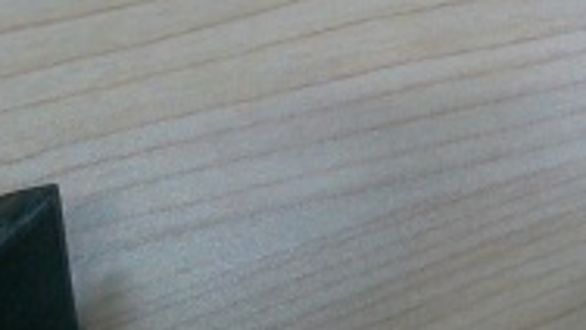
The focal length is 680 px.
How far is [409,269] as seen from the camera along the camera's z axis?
126 millimetres

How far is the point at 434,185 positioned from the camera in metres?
0.132

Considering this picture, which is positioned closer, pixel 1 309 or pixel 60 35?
pixel 1 309

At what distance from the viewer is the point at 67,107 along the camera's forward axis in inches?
5.52

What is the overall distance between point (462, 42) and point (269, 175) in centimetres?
5.2

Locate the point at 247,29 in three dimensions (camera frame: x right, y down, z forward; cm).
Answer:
(-0.9, -2.9, 14.7)

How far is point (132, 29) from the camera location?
0.483 feet

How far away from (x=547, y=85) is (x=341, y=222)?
5.4 centimetres

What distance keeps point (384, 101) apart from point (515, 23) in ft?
0.117

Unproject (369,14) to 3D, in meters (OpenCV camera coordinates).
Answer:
(0.017, -0.033, 0.148)

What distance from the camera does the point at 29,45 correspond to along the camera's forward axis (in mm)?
146

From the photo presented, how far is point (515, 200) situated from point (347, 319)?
41 mm

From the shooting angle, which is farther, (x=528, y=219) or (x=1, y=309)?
(x=528, y=219)

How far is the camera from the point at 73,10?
0.490 ft

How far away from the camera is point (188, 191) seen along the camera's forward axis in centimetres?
13.2

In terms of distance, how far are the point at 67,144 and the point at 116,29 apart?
2.8cm

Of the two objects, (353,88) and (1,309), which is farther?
(353,88)

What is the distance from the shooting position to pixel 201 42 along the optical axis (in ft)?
0.479

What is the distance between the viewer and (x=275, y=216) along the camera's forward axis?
0.427 feet

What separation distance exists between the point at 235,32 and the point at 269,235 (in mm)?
46

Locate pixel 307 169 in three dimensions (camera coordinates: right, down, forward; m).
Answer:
(0.003, 0.001, 0.134)
